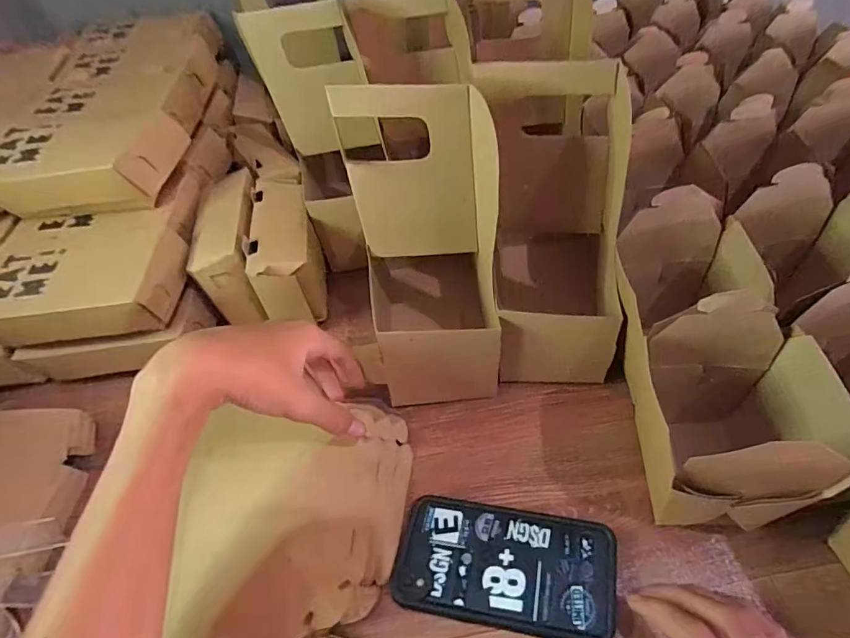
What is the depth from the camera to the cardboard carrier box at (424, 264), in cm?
38.5
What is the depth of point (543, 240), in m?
0.335
